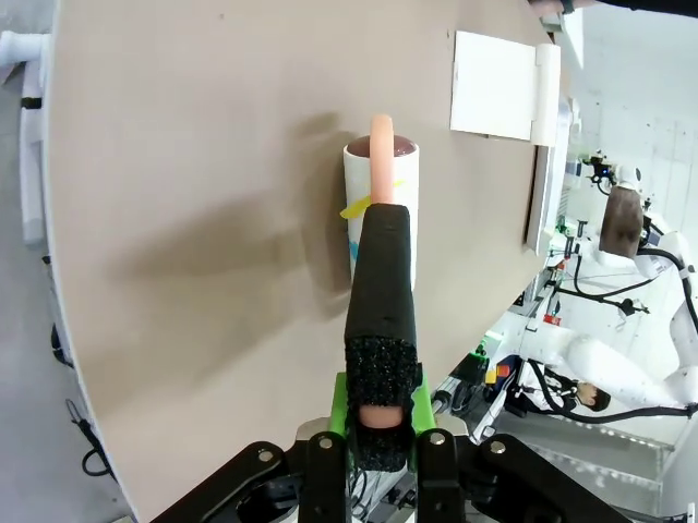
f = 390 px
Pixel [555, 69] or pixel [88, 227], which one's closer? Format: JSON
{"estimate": "pixel [88, 227]"}
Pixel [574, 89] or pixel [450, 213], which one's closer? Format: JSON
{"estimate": "pixel [450, 213]"}
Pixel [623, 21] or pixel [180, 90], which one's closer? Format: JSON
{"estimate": "pixel [180, 90]"}
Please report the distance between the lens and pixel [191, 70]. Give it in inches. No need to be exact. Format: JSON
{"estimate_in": 6}
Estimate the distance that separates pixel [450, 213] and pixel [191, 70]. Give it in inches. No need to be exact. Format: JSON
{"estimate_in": 12}
